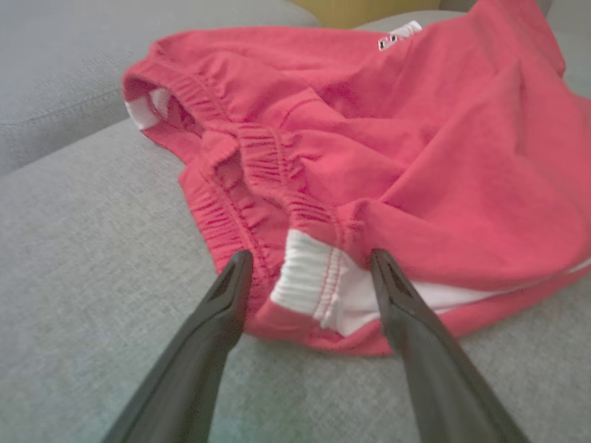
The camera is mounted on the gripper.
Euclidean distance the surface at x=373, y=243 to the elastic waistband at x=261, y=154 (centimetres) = 5.4
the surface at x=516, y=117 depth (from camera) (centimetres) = 11.1
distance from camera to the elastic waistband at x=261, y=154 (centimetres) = 11.9
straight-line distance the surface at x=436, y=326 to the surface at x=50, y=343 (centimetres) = 12.6
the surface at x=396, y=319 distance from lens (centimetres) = 7.9
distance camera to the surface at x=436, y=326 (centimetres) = 7.1
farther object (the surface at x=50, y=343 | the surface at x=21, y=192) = surface at x=21, y=192
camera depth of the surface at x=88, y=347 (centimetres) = 10.2
